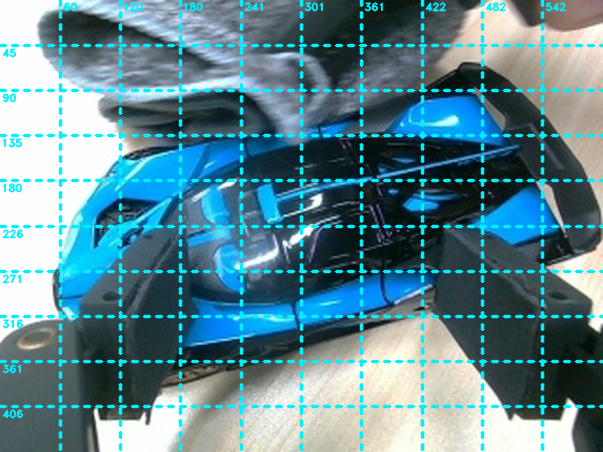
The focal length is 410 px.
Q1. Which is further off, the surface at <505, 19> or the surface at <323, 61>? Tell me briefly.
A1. The surface at <505, 19> is farther.

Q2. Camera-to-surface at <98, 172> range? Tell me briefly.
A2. 146 millimetres.

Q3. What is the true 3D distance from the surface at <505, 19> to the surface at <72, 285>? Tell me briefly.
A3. Estimated: 222 millimetres.

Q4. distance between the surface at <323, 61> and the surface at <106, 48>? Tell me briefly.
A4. Around 67 millimetres, point to point.

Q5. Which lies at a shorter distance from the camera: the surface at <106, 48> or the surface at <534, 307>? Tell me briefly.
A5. It's the surface at <534, 307>.

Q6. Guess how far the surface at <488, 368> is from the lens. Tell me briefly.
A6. 79 millimetres.

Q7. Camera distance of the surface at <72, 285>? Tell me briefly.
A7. The surface at <72, 285> sits about 94 millimetres away.

